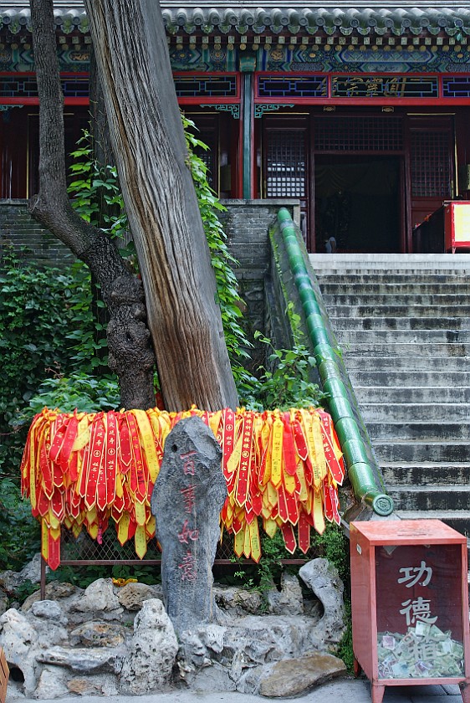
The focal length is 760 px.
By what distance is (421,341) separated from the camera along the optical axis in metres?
7.46

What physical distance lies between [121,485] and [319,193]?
43.3 feet

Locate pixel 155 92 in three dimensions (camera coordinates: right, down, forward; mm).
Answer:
(-555, -1817, 5312)

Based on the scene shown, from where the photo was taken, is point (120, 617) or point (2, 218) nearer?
point (120, 617)

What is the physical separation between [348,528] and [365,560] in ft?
3.09

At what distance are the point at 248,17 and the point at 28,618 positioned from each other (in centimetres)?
878

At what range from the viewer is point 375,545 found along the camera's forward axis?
3664mm

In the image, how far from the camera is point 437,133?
45.3 feet

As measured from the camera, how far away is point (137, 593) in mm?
4461

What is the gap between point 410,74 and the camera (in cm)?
1199

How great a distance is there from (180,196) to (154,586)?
264 centimetres

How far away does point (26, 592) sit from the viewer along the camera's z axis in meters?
4.85

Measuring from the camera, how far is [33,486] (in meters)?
4.52

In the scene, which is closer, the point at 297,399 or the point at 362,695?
the point at 362,695

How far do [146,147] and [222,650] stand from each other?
10.9ft

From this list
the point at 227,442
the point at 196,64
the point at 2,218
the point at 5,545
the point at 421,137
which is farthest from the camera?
the point at 421,137

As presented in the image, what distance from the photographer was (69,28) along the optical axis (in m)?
10.3

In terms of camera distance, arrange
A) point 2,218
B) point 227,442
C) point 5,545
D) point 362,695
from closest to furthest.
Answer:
point 362,695 → point 227,442 → point 5,545 → point 2,218

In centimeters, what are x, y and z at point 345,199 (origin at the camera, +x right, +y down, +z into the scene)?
(249, -342, 1703)

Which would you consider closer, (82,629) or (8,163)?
(82,629)

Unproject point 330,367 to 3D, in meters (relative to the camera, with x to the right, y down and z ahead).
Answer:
(0.74, 0.13, 5.87)

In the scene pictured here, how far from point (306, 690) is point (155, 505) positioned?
1216 mm

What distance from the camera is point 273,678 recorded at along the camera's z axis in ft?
12.6
